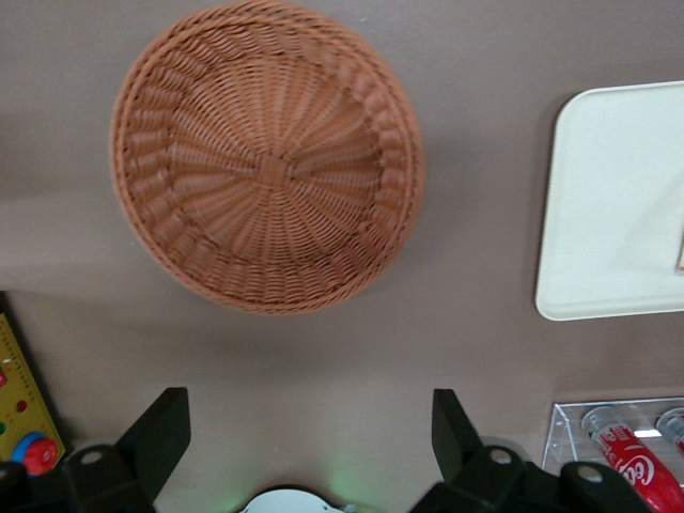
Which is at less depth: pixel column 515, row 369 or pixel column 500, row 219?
pixel column 500, row 219
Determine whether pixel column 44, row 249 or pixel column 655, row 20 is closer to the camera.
pixel column 655, row 20
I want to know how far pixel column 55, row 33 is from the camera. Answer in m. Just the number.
0.385
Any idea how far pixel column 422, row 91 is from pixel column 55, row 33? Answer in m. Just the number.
0.351
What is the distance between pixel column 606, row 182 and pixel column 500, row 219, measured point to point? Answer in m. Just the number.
0.117
